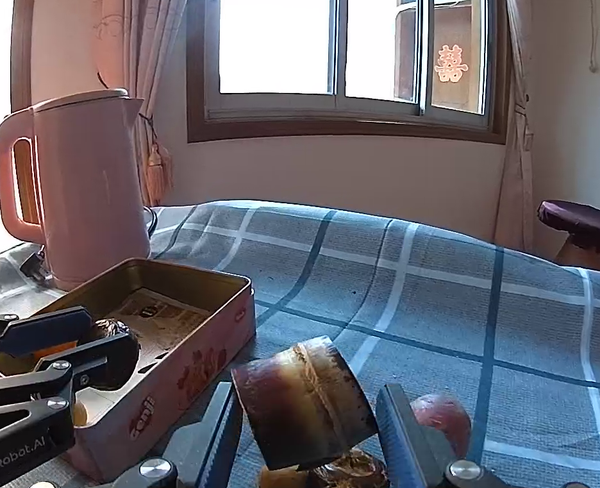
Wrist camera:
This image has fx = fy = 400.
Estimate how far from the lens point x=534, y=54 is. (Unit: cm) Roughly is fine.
approx. 195 cm
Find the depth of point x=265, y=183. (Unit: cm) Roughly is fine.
approx. 138 cm
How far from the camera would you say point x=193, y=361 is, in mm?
approx. 255 mm
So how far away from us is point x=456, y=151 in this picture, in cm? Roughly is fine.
approx. 190 cm
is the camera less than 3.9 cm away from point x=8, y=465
no
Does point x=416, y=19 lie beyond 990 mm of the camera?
yes
